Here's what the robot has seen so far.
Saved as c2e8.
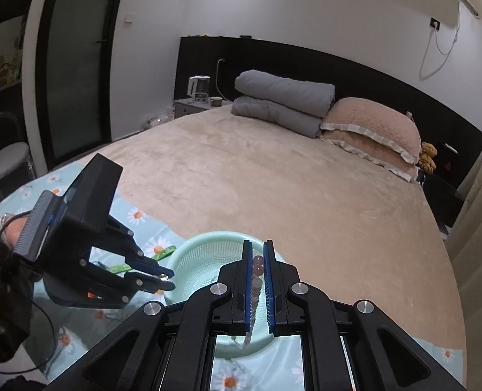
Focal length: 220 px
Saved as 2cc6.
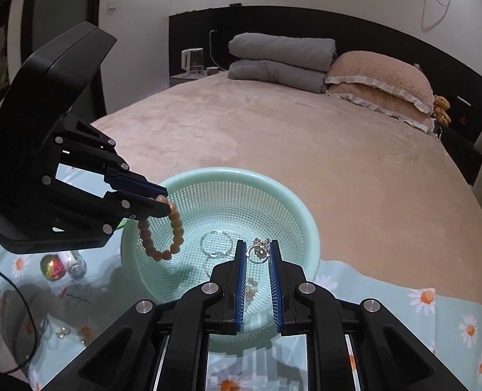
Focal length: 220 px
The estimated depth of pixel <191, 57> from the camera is 143.2cm.
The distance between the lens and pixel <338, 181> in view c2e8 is 80.3cm.
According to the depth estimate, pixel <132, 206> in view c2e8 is 51.3cm from the camera.
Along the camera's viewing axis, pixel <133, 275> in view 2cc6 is 17.7cm out.
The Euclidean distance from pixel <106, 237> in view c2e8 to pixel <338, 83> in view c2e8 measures 166.0cm.
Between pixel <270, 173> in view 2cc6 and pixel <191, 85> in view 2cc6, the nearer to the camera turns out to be pixel <270, 173> in view 2cc6.
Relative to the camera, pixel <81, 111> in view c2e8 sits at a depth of 131.3cm.
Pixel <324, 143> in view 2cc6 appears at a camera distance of 53.6cm.
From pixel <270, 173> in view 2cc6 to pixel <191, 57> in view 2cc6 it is 154.5cm.
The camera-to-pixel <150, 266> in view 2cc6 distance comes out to 22.2cm.
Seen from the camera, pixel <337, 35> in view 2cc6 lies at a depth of 105.2cm.
